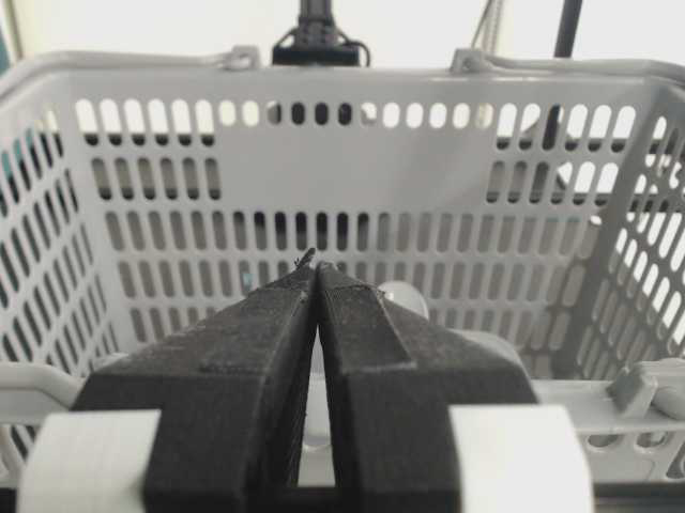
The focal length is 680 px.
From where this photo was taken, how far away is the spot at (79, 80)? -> 39.7 cm
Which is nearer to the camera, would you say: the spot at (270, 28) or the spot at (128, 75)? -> the spot at (128, 75)
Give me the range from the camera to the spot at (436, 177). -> 45.6 cm
